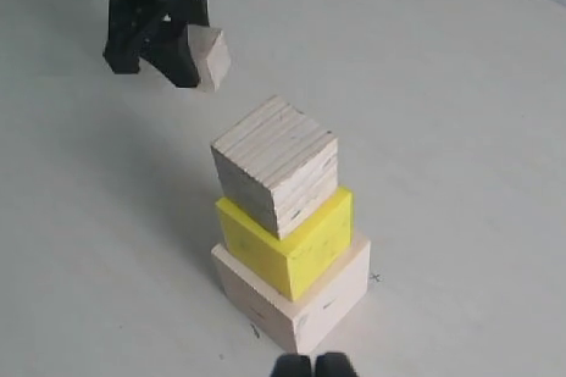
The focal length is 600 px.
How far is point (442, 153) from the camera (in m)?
0.561
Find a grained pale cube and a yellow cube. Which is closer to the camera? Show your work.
Grained pale cube: at (273, 164), depth ≈ 31.9 cm
Yellow cube: at (298, 251), depth ≈ 35.4 cm
Depths: 31.9 < 35.4
Answer: grained pale cube
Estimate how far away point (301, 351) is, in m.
0.447
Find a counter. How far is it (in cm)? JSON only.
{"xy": [503, 206], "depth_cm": 52.5}
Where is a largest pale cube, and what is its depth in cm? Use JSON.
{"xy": [338, 300], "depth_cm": 44.2}
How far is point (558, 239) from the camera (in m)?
0.504
